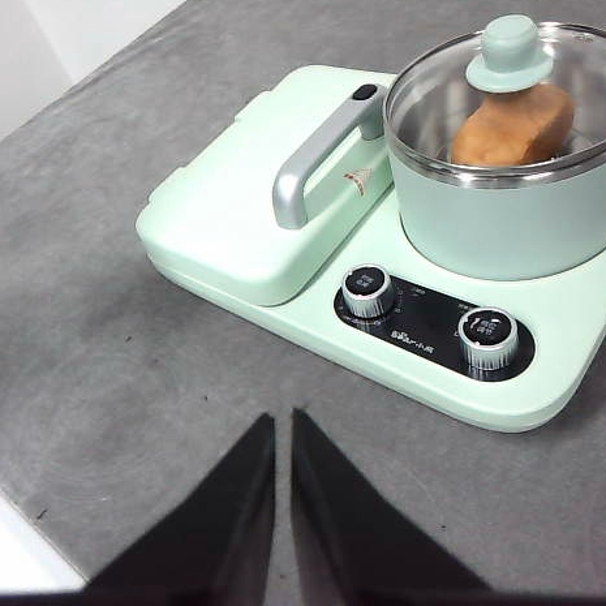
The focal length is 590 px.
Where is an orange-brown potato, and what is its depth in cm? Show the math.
Pixel: (520, 127)
Edges: (454, 139), (572, 116)
Span in the image = sqrt((572 - 454)**2 + (139 - 116)**2) = 120 px
Physical span ~ 7.4 cm
Distance = focal length * physical span / span in the image = 590 * 7.4 / 120 = 36.4 cm
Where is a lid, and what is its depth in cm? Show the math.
Pixel: (604, 72)
Edges: (519, 16), (519, 185)
Span in the image = 185 - 16 = 169 px
Physical span ~ 9.9 cm
Distance = focal length * physical span / span in the image = 590 * 9.9 / 169 = 34.6 cm
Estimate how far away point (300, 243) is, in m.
0.42
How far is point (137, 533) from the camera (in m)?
0.40
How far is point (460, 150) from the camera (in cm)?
37.1
